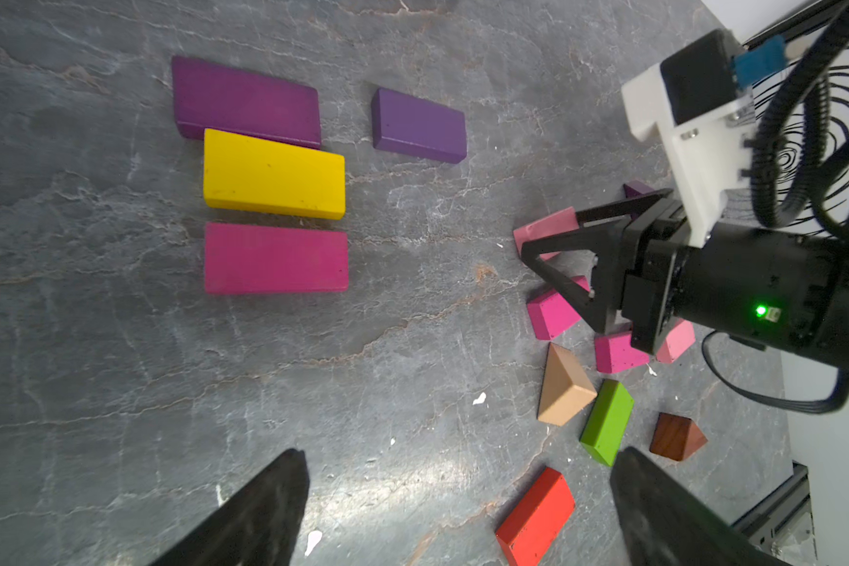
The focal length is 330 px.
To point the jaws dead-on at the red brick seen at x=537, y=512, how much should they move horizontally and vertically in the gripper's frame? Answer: The in-plane displacement from the gripper axis to the red brick seen at x=537, y=512 amounts to 55 millimetres right and 147 millimetres down.
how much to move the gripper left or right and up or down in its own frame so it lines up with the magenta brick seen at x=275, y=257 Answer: You'd move 86 millimetres left and 26 millimetres up.
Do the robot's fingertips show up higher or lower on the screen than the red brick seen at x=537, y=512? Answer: In the photo, the robot's fingertips appear higher than the red brick seen at x=537, y=512.
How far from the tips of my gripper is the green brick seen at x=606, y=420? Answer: That's about 224 millimetres.
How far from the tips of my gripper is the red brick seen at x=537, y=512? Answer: That's about 171 millimetres.
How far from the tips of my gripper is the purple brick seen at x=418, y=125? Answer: That's about 176 millimetres.
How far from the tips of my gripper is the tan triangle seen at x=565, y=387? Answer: That's about 165 millimetres.
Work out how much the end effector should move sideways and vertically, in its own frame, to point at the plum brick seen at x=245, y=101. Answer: To center the plum brick seen at x=245, y=101 on the tool axis, the gripper moves 100 millimetres left and 88 millimetres up.
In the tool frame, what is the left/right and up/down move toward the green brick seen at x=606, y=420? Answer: To line the gripper up with the green brick seen at x=606, y=420 in its own frame, it should move 124 millimetres right and 134 millimetres down.
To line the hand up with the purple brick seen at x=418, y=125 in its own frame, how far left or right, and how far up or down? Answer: The alignment correction needed for the purple brick seen at x=418, y=125 in gripper coordinates is 24 millimetres left and 75 millimetres up.
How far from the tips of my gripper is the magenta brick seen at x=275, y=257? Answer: That's about 120 millimetres.
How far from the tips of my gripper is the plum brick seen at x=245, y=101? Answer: That's about 173 millimetres.
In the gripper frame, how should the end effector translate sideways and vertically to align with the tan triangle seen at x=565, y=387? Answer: The gripper should go 79 millimetres right and 87 millimetres down.
